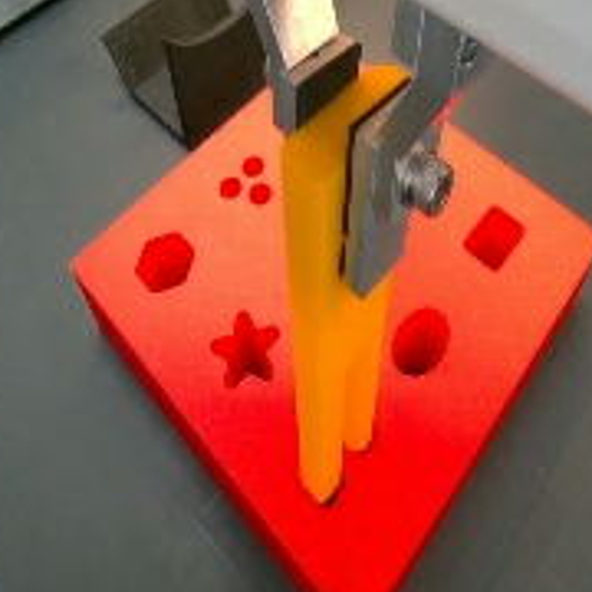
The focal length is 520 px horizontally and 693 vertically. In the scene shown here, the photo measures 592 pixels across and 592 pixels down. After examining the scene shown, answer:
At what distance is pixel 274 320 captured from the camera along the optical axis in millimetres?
287

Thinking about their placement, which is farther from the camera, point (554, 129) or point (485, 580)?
point (554, 129)

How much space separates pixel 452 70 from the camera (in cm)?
9.7

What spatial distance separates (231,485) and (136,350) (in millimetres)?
79

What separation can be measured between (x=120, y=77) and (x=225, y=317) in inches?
10.66

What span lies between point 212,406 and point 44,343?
151 millimetres

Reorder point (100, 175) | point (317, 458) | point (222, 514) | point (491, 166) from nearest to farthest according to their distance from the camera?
point (317, 458) → point (222, 514) → point (491, 166) → point (100, 175)

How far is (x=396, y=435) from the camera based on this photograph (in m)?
0.253

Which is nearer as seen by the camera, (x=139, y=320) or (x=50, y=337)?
(x=139, y=320)

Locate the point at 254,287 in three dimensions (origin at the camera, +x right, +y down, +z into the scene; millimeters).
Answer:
(-24, -3, 299)

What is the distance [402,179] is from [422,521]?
16.1 centimetres

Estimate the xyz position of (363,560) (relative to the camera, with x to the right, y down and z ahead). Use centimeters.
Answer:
(3.0, 9.0, 22.7)

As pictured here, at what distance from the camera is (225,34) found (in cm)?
40.7

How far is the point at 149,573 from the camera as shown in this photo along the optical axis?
0.275 meters

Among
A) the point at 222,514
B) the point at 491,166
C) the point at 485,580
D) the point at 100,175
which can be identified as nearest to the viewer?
the point at 485,580

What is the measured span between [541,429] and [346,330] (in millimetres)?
195

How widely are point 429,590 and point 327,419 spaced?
12.6 centimetres

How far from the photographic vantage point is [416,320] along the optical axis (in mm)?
291

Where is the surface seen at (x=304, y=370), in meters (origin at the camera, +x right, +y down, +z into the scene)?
(0.003, 0.019, 0.172)

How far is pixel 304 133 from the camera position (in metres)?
0.125

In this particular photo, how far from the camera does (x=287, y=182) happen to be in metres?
0.125

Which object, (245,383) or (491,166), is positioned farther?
(491,166)

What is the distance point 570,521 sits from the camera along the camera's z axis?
10.88 inches
